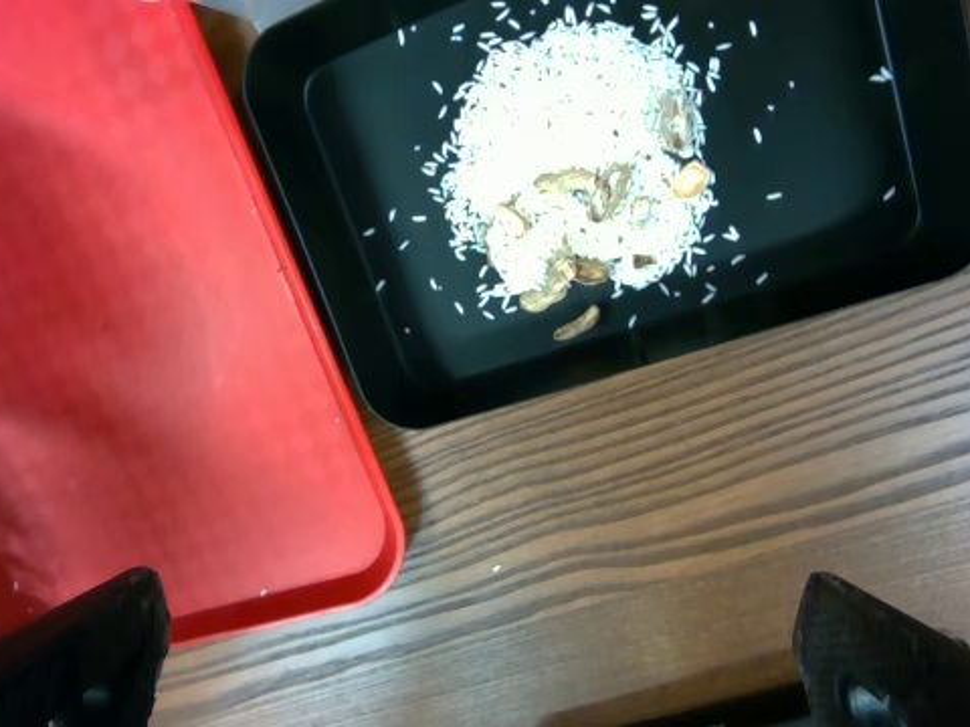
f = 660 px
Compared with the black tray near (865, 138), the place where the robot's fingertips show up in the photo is lower.
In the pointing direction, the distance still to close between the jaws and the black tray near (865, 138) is 22 centimeters.
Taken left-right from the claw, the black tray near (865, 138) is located 16 centimeters right.
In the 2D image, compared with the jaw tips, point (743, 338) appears higher.
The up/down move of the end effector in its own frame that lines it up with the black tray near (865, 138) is 4 centimeters up.
